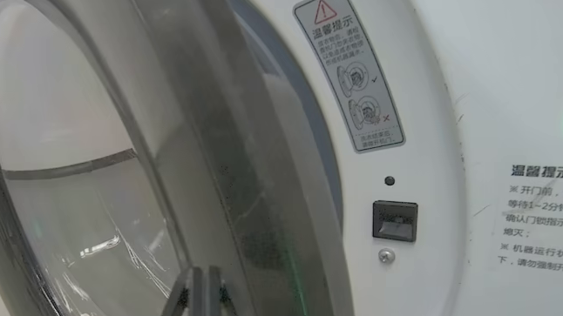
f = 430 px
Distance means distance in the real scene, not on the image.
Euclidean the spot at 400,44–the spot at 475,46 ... 1.3 inches.
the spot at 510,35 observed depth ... 7.1 inches.
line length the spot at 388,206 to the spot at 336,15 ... 3.9 inches.
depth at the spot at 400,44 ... 8.2 inches.
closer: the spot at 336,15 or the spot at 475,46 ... The spot at 475,46.
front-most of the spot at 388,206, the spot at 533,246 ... The spot at 533,246.
